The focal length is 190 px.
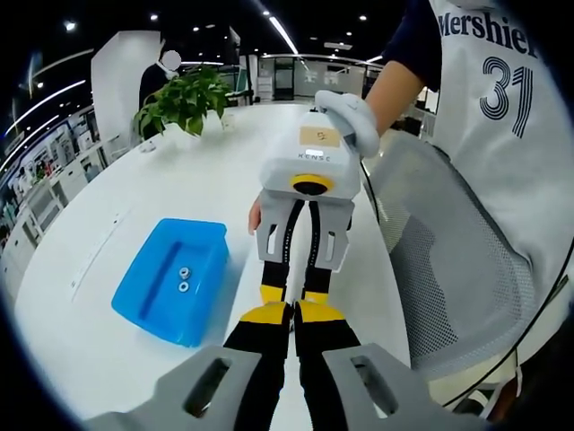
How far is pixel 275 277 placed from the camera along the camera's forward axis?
0.525 feet

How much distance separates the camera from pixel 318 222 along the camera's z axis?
167mm

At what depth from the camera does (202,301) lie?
183 millimetres

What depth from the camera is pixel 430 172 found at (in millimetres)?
276

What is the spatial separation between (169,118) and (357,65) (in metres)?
6.698

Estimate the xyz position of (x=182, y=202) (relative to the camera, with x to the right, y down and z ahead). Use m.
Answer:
(-0.242, -0.032, 0.373)

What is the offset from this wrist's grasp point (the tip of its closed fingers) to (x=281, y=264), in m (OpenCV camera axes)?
(-0.012, -0.017, 0.047)

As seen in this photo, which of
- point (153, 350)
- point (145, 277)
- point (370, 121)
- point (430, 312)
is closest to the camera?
point (370, 121)

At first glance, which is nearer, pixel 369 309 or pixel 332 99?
pixel 332 99

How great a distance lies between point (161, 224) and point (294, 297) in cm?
22.6

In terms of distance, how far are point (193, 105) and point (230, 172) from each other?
32.2cm

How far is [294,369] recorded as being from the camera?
0.499ft

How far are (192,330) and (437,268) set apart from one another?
1.067ft

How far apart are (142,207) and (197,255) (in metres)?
0.251

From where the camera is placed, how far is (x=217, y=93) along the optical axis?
53.8cm

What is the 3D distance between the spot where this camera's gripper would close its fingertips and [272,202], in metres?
0.092

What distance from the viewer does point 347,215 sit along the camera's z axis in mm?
164

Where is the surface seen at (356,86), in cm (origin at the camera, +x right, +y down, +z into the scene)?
(221.8, -440.3, 502.3)

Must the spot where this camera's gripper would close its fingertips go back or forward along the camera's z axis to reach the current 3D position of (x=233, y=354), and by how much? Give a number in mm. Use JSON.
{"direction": "back", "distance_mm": 64}

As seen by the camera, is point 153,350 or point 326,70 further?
point 326,70

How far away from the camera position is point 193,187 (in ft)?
1.386

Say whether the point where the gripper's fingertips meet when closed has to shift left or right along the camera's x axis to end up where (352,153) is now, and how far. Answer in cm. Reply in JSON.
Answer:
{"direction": "right", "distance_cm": 3.9}

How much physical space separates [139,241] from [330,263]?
349 mm

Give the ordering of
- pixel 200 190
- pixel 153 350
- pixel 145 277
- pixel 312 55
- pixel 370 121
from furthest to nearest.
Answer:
pixel 312 55
pixel 200 190
pixel 145 277
pixel 153 350
pixel 370 121

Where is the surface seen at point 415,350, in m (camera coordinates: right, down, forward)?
(0.163, 0.174, 0.160)

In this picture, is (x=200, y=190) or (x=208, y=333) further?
(x=200, y=190)

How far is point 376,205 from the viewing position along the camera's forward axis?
37.4cm
